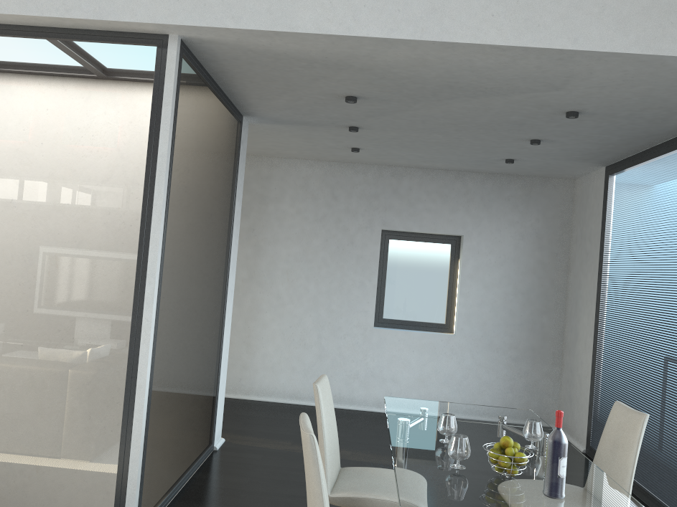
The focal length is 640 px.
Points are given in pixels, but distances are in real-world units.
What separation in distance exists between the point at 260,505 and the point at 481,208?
4.16 m

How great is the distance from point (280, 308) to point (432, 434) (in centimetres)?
399

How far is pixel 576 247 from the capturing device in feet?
22.0

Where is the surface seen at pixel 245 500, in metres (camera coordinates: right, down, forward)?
(-0.59, 1.59, 4.09)

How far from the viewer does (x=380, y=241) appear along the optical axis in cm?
703

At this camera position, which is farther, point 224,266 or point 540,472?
point 224,266

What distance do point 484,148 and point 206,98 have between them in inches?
107

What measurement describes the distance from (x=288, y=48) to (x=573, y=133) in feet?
8.17

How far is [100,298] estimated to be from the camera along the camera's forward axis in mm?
3342

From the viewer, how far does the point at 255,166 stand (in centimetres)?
711

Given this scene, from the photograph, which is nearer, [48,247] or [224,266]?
[48,247]

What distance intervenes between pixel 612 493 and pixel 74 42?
11.0 ft

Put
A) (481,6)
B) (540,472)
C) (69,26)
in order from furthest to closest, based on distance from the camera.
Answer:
1. (69,26)
2. (481,6)
3. (540,472)

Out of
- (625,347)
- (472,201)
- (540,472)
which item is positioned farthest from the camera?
(472,201)

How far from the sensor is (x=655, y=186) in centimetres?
500

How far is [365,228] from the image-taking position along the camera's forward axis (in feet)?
23.1

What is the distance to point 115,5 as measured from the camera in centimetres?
322

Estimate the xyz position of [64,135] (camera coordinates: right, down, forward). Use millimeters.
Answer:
(-1463, -632, 3372)

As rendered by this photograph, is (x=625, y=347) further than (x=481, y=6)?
Yes

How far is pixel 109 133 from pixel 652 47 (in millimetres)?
2778

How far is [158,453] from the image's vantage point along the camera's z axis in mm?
3648

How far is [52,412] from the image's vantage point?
3340 millimetres

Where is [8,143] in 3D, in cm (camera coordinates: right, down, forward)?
(-176, -59, 338)
